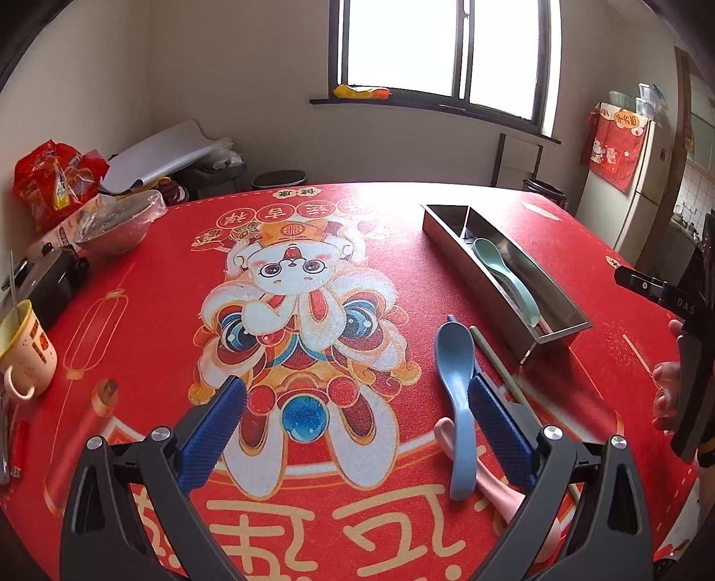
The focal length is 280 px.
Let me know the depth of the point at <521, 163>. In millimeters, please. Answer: 1306mm.
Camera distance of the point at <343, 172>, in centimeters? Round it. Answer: 123cm.
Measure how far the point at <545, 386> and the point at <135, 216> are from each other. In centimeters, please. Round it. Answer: 59cm.
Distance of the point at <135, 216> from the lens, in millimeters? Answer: 325mm.
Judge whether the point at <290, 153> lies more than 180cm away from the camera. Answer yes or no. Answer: No.
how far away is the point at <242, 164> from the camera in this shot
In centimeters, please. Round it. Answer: 93cm.
